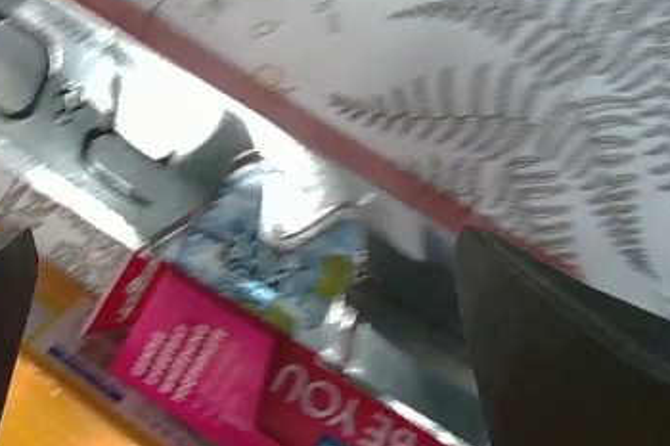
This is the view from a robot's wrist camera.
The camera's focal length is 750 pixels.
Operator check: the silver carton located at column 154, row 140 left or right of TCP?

left

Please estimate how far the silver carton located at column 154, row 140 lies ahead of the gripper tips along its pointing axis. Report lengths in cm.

3.9 centimeters

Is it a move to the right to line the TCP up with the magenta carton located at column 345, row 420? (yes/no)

yes

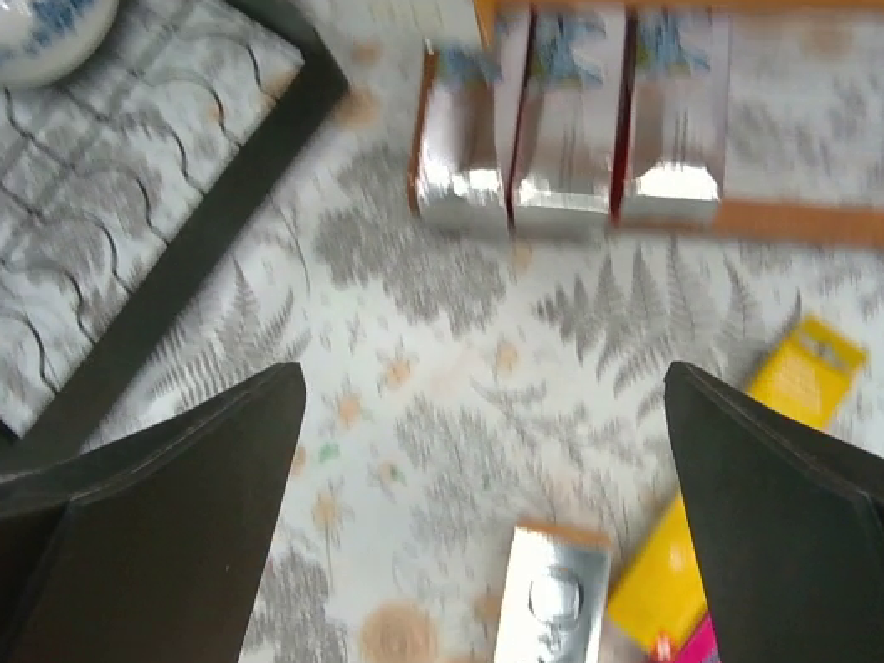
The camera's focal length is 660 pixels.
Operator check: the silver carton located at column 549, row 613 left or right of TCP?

right

